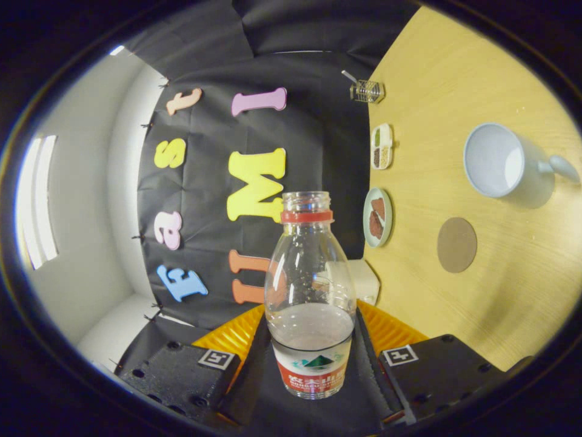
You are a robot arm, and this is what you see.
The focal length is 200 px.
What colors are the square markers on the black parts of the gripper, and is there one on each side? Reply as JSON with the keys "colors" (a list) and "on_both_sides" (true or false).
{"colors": ["black", "white"], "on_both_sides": true}

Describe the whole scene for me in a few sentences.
A gripper with yellow-orange fingers holds a clear bottle with a red ring at its neck, seen through a fisheye lens. To the right is a light wood table with a pale blue cup, a round brown coaster, a plate of food, a divided dish and a small wire holder. Colorful letters hang on a black backdrop to the left.

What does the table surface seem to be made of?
It seems to be made of light-colored wood or a wood-look laminate.

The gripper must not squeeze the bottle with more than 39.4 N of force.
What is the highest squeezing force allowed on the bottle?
39.4 N

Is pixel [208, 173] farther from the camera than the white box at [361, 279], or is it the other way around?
pixel [208, 173]

